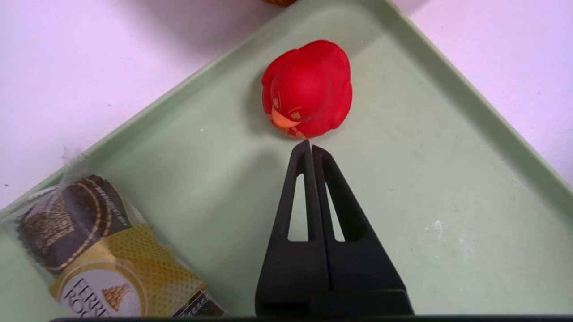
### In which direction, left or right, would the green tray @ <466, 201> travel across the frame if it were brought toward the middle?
left

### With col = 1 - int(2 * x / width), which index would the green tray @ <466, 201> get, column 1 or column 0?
column 0

